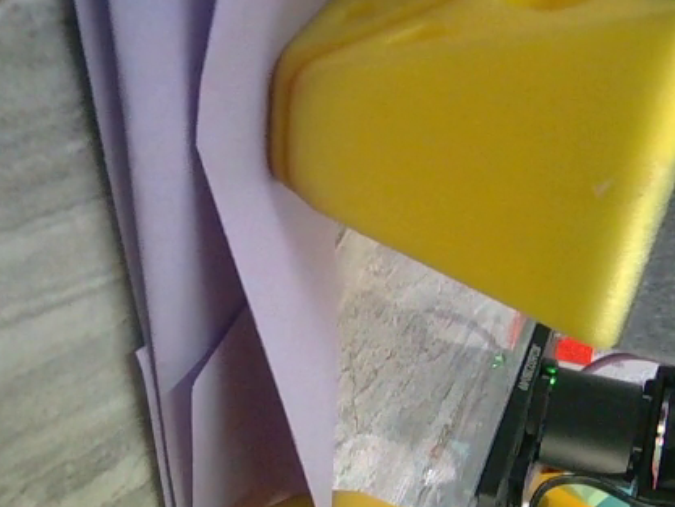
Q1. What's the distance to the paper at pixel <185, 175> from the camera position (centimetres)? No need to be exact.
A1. Its depth is about 6 cm.

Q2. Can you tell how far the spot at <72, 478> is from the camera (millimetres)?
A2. Roughly 57 mm.

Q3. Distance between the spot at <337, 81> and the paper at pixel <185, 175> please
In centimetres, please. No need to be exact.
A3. approx 2 cm

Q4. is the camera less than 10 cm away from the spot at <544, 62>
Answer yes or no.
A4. yes

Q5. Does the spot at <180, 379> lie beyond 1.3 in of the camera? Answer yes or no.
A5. yes

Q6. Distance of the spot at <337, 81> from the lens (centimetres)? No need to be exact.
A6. 6 cm, roughly.

